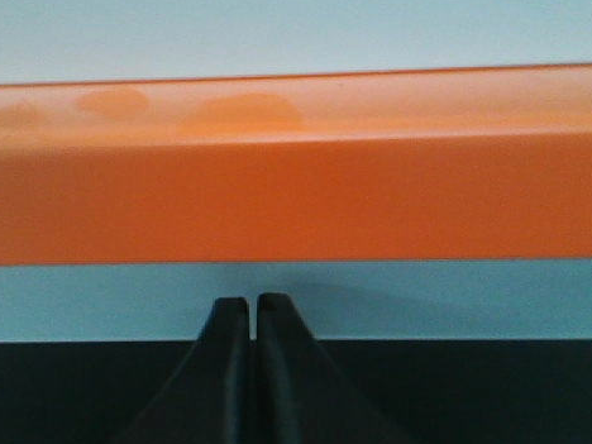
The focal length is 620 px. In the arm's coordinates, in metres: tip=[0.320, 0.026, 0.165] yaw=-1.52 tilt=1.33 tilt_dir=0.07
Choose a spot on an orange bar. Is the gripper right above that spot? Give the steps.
Orange bar: pixel (518, 161)
Going straight down, the gripper lands at: (249, 343)
Error right in the picture ≈ 0.040 m
Error up in the picture ≈ -0.009 m (measured parallel to the ground, though from here the point appears above the landing spot)
Picture right, in the arm's axes = (cos(yaw), sin(yaw)) = (cos(-1.52), sin(-1.52)) = (0.051, -0.999)
Picture up, in the arm's axes = (-sin(yaw), cos(yaw)) = (0.999, 0.051)
Move = error right * picture right + error up * picture up = 0.040 * (0.051, -0.999) + (-0.009) * (0.999, 0.051) = (-0.007, -0.040) m
Goal = tip + move = (0.320, 0.026) + (-0.007, -0.040) = (0.313, -0.014) m
Length of the move = sqrt((-0.007)^2 + (-0.040)^2) = 0.041 m
Lined up (within 0.02 m)? 0.041 >= 0.02, so no
